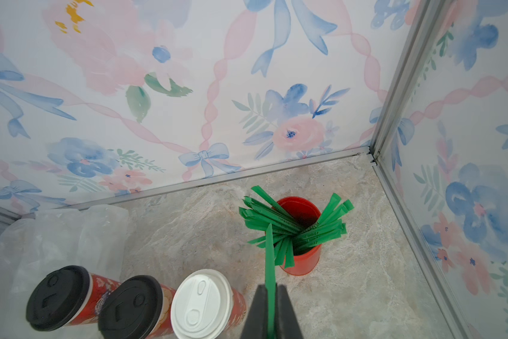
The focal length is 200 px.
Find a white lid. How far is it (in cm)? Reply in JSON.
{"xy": [202, 302], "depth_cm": 28.5}
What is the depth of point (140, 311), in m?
0.292
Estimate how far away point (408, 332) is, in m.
0.378
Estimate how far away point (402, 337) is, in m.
0.375
